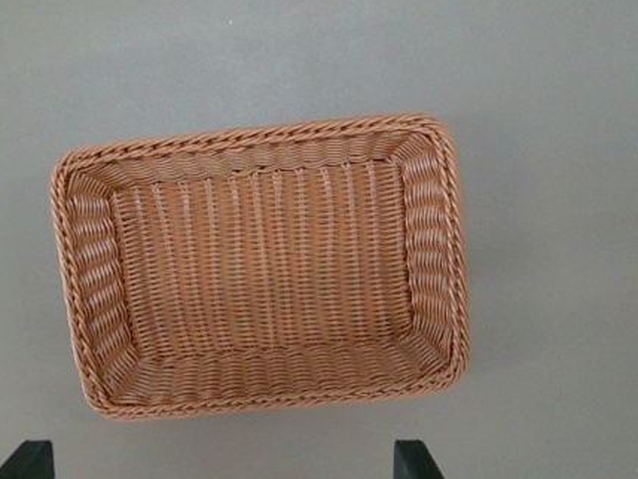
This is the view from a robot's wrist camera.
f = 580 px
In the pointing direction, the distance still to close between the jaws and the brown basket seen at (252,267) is 15.2 inches.
